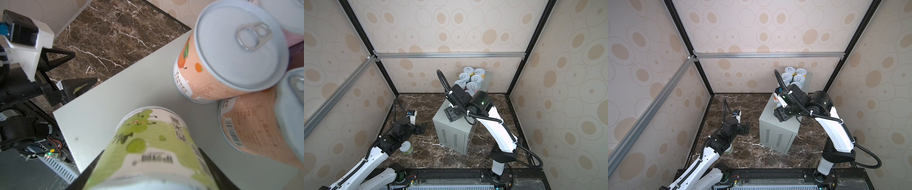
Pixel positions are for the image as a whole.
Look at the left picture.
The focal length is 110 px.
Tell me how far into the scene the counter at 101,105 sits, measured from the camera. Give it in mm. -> 127
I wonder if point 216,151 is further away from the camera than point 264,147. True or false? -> true
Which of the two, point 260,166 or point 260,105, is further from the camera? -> point 260,166
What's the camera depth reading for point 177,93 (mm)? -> 135
